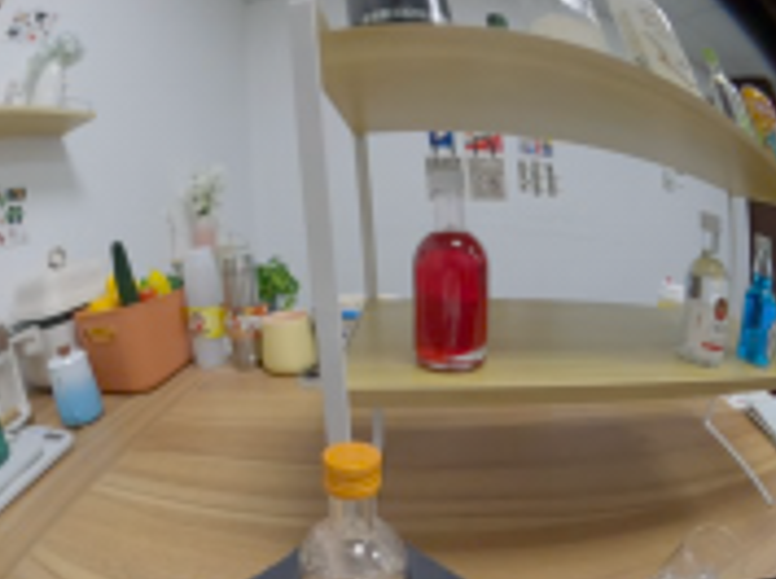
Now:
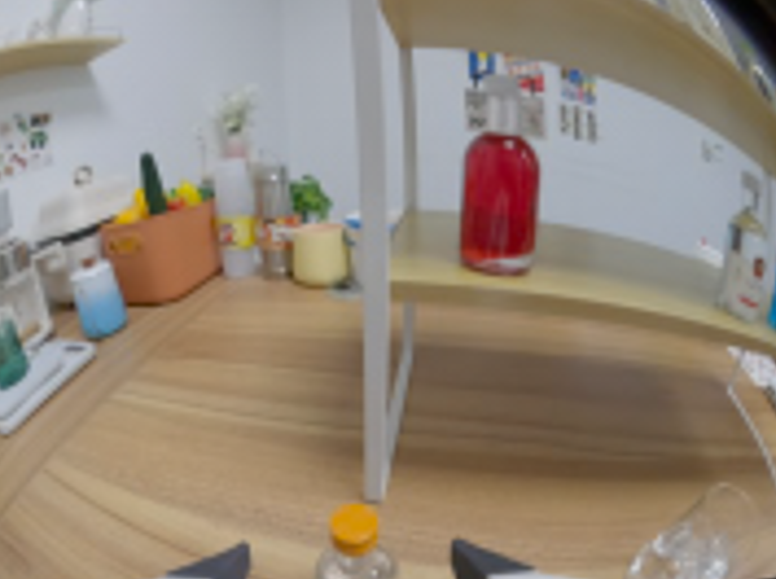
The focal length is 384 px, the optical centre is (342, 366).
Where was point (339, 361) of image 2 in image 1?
[312, 451]
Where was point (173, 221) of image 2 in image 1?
[144, 311]
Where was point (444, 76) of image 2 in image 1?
[405, 147]
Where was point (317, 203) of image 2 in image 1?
[286, 286]
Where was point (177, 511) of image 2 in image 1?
out of view
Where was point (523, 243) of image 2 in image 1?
[475, 339]
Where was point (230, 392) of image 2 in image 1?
[206, 486]
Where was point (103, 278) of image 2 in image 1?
[78, 366]
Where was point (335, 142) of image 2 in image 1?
[301, 222]
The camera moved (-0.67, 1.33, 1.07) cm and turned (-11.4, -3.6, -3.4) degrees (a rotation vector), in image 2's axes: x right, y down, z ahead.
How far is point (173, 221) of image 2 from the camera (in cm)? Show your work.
Same point in image 1: (144, 311)
Lens distortion: too large to triangulate
Estimated depth ≈ 52.4 cm
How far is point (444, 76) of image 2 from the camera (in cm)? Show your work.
Same point in image 1: (405, 147)
Lens distortion: too large to triangulate
Estimated depth ≈ 142.0 cm
